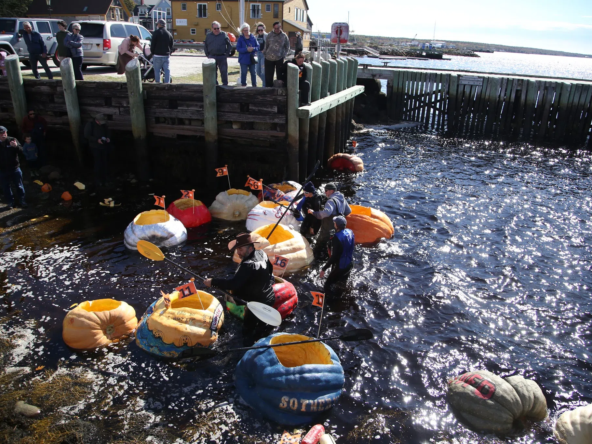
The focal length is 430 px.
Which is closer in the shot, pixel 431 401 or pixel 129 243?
pixel 431 401

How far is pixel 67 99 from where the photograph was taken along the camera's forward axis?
11935 millimetres

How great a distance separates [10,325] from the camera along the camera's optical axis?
6.55 metres

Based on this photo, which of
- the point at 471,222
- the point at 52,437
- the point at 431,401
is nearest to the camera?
the point at 52,437

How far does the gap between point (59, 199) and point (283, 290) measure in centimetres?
730

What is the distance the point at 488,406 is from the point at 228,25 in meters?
43.3

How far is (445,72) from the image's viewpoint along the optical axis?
2435 cm

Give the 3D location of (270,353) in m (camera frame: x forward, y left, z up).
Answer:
(5.41, 0.32, -1.65)

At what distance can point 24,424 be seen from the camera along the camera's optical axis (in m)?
4.86

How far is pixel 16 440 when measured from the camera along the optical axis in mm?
4668

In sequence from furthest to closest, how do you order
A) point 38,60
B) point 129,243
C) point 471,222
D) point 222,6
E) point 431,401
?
point 222,6, point 38,60, point 471,222, point 129,243, point 431,401

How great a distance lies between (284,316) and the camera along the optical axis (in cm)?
696

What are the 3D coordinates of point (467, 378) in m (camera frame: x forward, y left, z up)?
(5.56, -2.24, -2.04)

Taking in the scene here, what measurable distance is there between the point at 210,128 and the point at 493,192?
914cm

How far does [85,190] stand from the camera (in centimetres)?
1163

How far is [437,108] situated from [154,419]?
24129 mm

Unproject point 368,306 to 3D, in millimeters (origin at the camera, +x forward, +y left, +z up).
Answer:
(7559, -1277, -1501)

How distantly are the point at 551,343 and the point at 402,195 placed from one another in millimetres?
7045

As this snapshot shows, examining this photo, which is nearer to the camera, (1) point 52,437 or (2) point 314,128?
(1) point 52,437

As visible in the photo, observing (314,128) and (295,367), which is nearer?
(295,367)

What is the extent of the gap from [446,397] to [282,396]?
222cm

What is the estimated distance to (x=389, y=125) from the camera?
941 inches

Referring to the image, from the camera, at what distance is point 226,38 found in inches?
484
